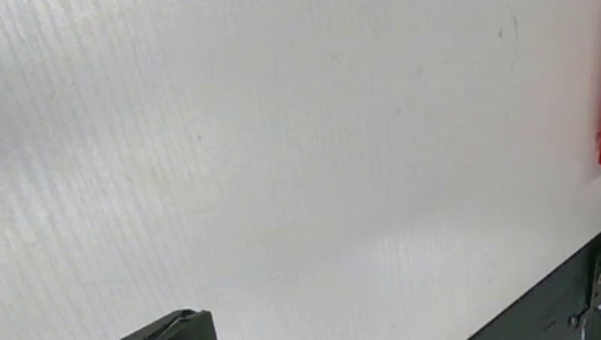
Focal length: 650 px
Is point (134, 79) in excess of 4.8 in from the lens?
Yep.
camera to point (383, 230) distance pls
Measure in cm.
39.1
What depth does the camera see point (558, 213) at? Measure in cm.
53.0
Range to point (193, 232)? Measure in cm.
30.8
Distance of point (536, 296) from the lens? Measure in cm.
54.7
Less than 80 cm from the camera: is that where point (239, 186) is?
Yep.
